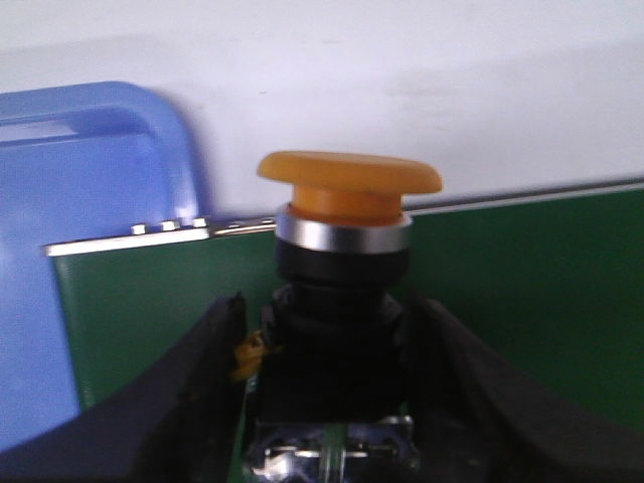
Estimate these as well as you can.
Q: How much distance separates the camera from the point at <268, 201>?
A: approximately 10.9 inches
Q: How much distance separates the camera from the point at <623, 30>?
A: approximately 10.3 inches
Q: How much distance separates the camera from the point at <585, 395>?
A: approximately 8.4 inches
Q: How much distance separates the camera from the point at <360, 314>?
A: approximately 4.2 inches
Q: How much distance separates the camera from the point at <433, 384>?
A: approximately 4.0 inches
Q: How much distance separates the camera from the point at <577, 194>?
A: approximately 8.3 inches
